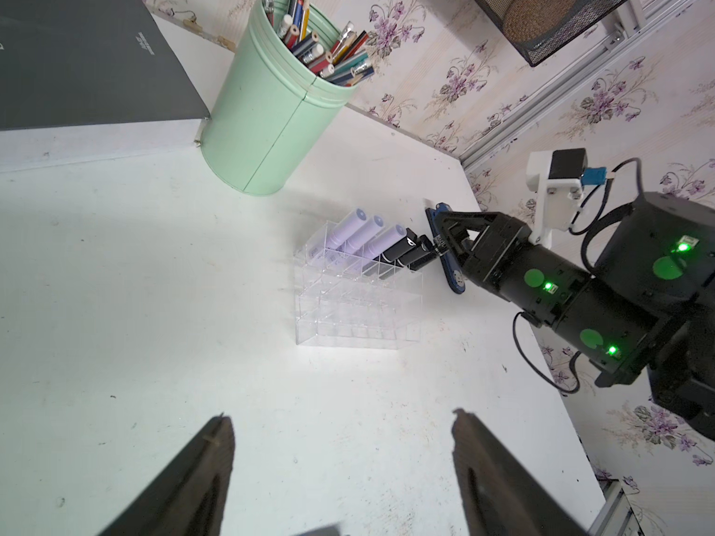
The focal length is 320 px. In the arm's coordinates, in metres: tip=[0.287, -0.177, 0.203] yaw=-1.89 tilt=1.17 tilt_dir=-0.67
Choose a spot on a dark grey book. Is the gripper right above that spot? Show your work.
Dark grey book: pixel (38, 61)
Spot straight below the gripper: (174, 453)
Offset right in the picture ~ -0.170 m
Offset up in the picture ~ 0.235 m
Picture right, in the arm's axes = (cos(yaw), sin(yaw)) = (cos(-1.89), sin(-1.89)) = (-0.314, -0.949)
Picture up, in the arm's axes = (-sin(yaw), cos(yaw)) = (0.949, -0.314)
Move = offset right * picture right + offset up * picture up = -0.170 * (-0.314, -0.949) + 0.235 * (0.949, -0.314) = (0.276, 0.088) m
Goal = tip + move = (0.287, -0.177) + (0.276, 0.088) = (0.563, -0.089) m
Length of the move = sqrt(0.276**2 + 0.088**2) = 0.290 m
Lined up (within 0.02 m)? 0.290 >= 0.02, so no
